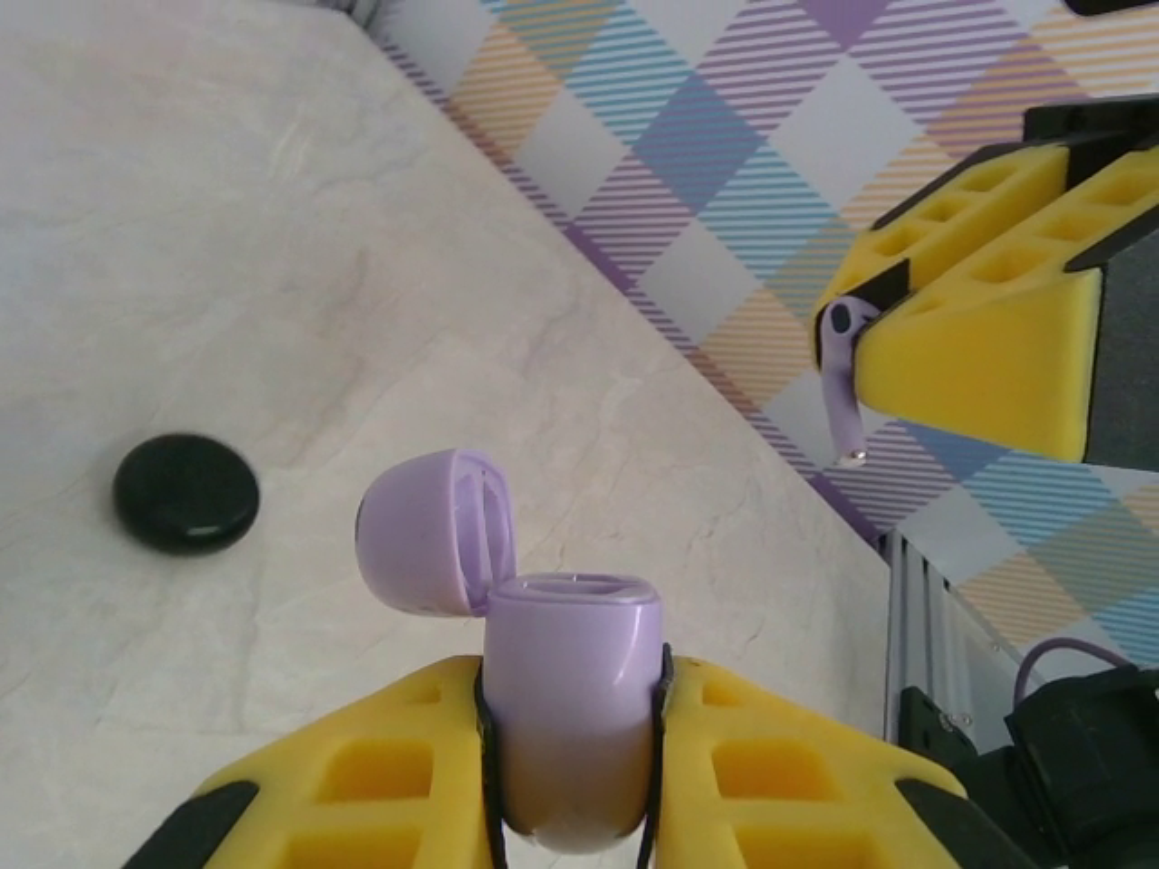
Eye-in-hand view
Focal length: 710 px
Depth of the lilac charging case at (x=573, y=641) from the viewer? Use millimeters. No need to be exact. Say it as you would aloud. seventy-one millimetres
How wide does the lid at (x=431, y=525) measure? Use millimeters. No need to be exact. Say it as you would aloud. twenty-two millimetres
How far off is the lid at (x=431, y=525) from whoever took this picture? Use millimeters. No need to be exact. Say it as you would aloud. eighty-seven millimetres
